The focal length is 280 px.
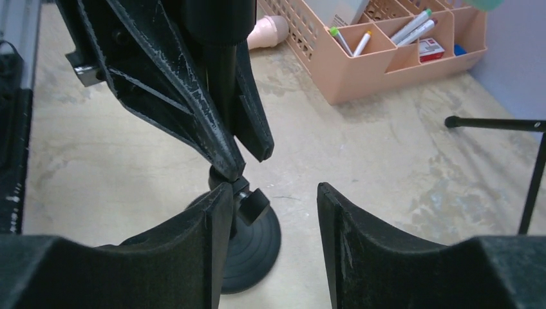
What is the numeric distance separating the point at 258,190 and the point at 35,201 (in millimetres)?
281

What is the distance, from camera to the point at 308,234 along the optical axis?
316 millimetres

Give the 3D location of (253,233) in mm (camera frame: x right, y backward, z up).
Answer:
(-26, -295, -78)

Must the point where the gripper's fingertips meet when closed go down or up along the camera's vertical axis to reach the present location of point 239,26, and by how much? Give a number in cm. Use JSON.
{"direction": "up", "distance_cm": 5.8}

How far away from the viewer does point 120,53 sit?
0.427ft

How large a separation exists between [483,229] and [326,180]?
0.206 metres

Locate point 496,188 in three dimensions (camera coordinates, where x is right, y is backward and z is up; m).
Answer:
(0.302, -0.383, -0.040)

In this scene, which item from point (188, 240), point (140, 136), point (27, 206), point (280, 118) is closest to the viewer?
point (188, 240)

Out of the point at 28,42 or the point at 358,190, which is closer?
the point at 358,190

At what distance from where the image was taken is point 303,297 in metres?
0.280

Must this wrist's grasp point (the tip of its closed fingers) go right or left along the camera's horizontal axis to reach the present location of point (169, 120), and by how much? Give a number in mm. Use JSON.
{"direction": "left", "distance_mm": 55}

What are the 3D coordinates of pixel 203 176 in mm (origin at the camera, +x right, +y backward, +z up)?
(-91, -339, -21)

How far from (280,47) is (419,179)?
31.2cm

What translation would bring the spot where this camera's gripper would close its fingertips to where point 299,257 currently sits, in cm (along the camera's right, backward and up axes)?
(2.5, -15.1, -9.1)

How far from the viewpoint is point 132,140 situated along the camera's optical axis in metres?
0.355

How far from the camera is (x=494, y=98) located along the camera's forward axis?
19.31 inches

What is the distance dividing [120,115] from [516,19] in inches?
25.01

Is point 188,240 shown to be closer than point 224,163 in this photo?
Yes

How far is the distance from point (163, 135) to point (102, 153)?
75 millimetres

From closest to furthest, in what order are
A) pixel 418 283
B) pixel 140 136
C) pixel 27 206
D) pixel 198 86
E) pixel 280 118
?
pixel 418 283
pixel 198 86
pixel 27 206
pixel 140 136
pixel 280 118

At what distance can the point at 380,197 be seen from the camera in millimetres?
353

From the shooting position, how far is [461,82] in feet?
1.649

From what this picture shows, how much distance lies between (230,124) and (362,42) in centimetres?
35.1

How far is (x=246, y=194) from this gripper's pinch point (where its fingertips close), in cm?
3.1

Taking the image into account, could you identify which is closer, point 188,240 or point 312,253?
point 188,240

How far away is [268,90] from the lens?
16.98 inches

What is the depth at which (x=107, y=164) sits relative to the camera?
0.332 m
